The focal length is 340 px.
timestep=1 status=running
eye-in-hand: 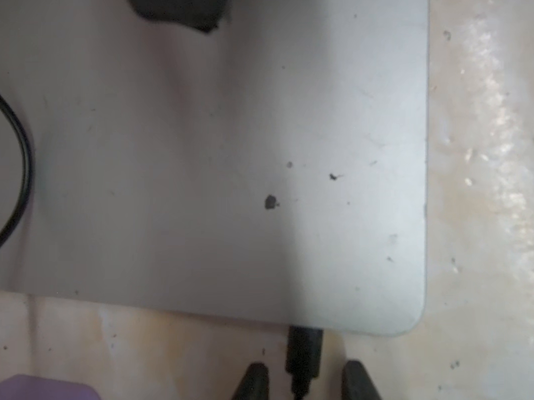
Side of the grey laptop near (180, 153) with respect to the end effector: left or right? left
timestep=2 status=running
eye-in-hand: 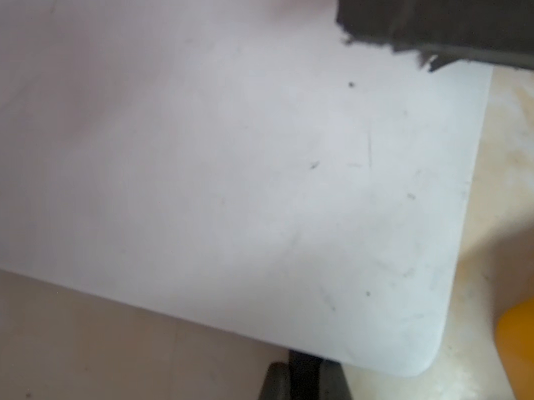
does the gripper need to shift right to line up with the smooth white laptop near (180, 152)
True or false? false
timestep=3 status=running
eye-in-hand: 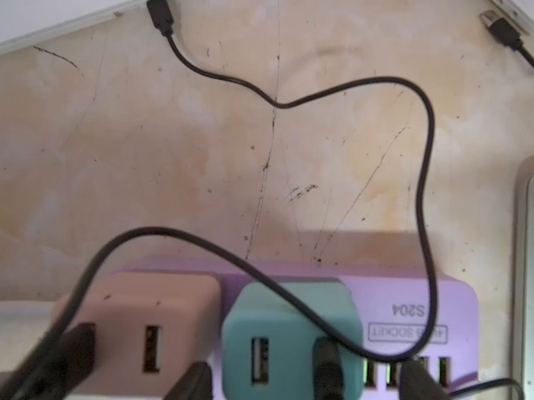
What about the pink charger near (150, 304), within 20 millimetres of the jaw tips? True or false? false
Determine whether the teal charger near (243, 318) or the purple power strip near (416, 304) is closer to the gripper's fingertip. the teal charger
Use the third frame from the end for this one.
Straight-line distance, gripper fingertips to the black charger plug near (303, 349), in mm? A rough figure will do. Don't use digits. nine millimetres
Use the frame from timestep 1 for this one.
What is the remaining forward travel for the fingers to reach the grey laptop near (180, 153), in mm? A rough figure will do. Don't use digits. forty-three millimetres
